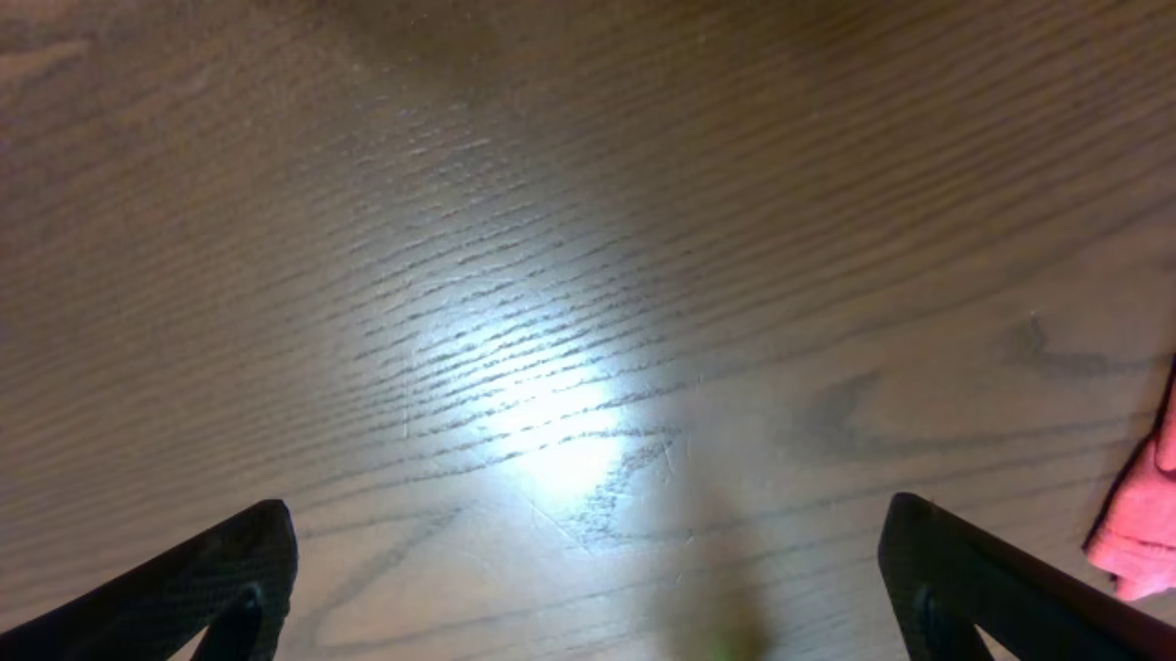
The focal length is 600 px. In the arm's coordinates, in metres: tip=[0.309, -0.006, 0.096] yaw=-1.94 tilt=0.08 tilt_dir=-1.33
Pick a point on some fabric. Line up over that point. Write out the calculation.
Fabric: at (1132, 542)
Going straight down, the gripper lands at: (562, 312)
Error right in the picture ~ 0.230 m
Error up in the picture ~ -0.103 m
Picture right, in the arm's axes = (cos(yaw), sin(yaw)) = (cos(-1.94), sin(-1.94)) = (-0.361, -0.933)
Picture up, in the arm's axes = (-sin(yaw), cos(yaw)) = (0.933, -0.361)
Move = error right * picture right + error up * picture up = 0.230 * (-0.361, -0.933) + (-0.103) * (0.933, -0.361) = (-0.179, -0.177) m
New position = tip + move = (0.309, -0.006) + (-0.179, -0.177) = (0.130, -0.183) m
Length of the move = sqrt((-0.179)**2 + (-0.177)**2) = 0.252 m
Lined up already (within 0.02 m)? 0.252 >= 0.02, so no
